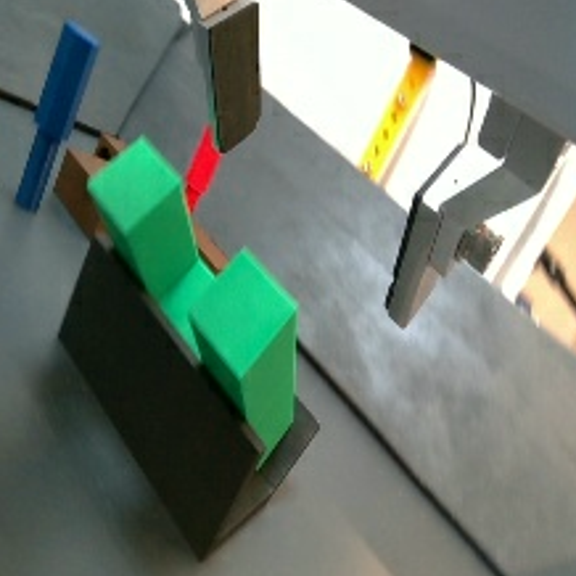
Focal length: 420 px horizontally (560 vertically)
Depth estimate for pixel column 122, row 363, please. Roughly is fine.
Roughly 20 centimetres.
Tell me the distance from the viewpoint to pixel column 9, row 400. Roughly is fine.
Roughly 17 centimetres.
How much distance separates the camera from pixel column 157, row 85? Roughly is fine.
Roughly 57 centimetres.
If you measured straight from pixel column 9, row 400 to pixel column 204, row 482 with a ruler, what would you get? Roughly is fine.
Roughly 9 centimetres.
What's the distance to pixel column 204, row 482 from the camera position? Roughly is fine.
Roughly 18 centimetres.
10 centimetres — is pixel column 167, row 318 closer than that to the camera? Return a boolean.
False
